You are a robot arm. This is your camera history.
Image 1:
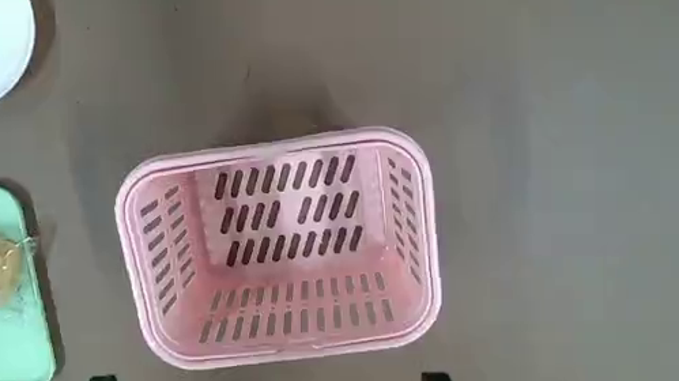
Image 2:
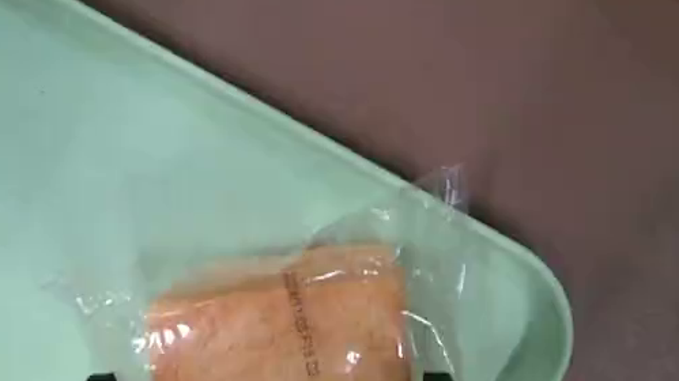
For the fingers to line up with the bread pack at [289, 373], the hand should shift 0.5 centimeters right.
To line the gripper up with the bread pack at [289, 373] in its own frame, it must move 0.6 centimeters up.
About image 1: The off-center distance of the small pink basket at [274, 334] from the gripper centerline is 2.2 centimeters left.
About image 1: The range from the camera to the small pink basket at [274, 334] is 51.6 centimeters.
